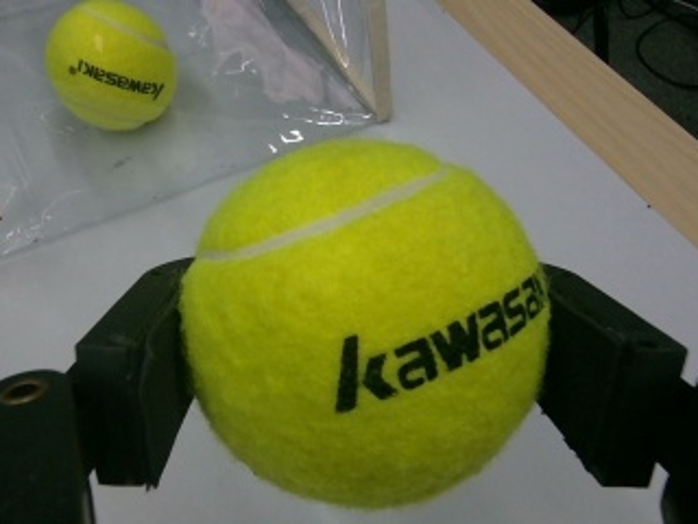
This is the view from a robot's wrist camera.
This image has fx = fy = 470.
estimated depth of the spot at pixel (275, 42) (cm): 32.5
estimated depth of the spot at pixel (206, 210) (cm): 25.4
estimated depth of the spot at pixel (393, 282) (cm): 6.7
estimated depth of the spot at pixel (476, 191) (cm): 7.9
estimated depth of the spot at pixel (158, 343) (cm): 7.2
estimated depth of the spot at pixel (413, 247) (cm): 6.9
